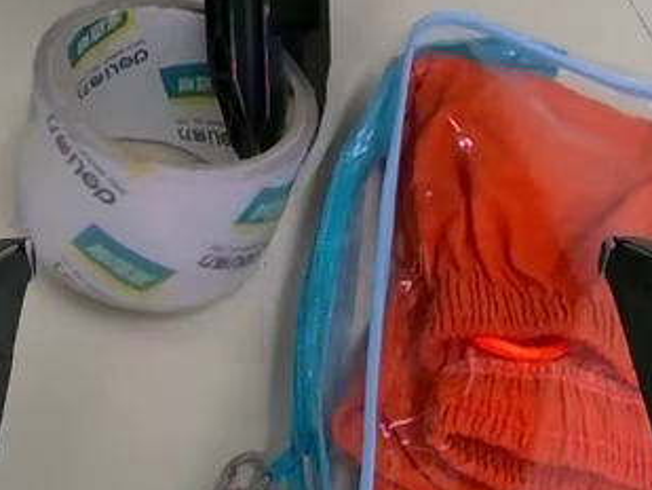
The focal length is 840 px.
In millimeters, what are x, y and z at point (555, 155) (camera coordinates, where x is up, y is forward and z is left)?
(34, 319, -85)

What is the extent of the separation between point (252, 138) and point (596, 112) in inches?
6.21

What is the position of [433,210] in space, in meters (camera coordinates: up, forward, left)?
(0.012, 0.288, -0.036)

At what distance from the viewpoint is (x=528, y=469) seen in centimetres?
23.8

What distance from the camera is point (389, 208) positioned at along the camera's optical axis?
280 mm

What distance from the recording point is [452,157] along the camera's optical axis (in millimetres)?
303

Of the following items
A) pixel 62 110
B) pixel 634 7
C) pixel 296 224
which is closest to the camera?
pixel 62 110

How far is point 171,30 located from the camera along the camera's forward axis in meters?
0.268

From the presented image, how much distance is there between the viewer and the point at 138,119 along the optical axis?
0.289 m

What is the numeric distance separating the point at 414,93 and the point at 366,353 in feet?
0.372

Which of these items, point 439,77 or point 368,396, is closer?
point 368,396

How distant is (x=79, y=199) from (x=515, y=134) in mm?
170

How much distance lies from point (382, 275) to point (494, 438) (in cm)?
5.9

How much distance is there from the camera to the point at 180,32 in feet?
0.884

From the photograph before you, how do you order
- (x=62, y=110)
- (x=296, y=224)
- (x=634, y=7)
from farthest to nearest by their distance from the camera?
(x=634, y=7) → (x=296, y=224) → (x=62, y=110)

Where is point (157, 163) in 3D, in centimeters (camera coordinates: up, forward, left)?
(2.1, 21.2, 4.3)

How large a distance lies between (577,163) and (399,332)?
0.110 meters

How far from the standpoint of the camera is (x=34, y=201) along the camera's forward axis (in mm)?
238

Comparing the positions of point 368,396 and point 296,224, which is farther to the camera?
point 296,224

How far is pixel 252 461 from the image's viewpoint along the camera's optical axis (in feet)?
0.822

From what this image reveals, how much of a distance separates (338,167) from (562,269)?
0.267 feet

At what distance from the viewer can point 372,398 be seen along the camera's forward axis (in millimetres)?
234
